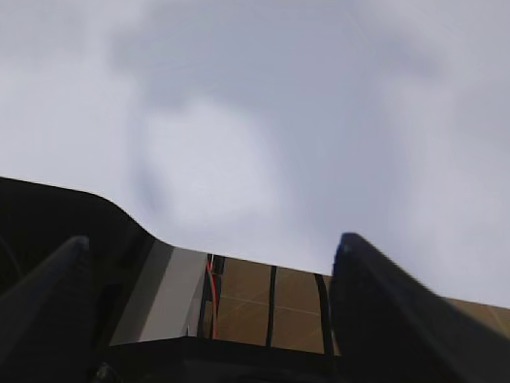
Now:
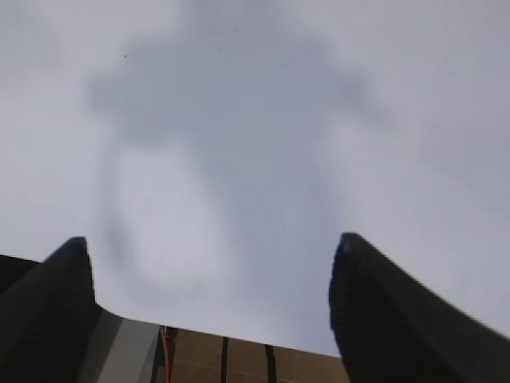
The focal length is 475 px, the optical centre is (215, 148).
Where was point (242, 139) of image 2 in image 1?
[289, 64]
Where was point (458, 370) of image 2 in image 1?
on the gripper
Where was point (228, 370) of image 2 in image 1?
[274, 306]
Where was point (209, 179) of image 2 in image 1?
[254, 108]
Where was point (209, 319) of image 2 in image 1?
[257, 249]
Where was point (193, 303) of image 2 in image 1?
[240, 233]
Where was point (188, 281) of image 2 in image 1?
[234, 212]
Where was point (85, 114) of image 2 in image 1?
[124, 43]
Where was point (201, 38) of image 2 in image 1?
out of view
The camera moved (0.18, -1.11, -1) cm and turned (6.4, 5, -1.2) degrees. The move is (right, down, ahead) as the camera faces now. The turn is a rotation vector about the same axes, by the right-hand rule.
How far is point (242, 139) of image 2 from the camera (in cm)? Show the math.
In image 1: (289, 64)
Lens distortion: small
With the camera's turn undone = (289, 64) rotated by (-6.4, -5, 1.2) degrees = (247, 120)
Parallax in y = 120 - 139 = -19 px
Pixels from centre = 120 - 148 = -28 px
Depth = (focal length · move down - pixels from centre · move ahead) / parallax = (475 · (-1.11) - (-28) · (-1)) / (-19) = (-527.25 - 28) / (-19) = -555.25 / (-19) = 29.2 cm
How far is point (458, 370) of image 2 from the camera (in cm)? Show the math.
In image 1: it moves with the camera, so can't triangulate
Depth ≈ 6.6 cm
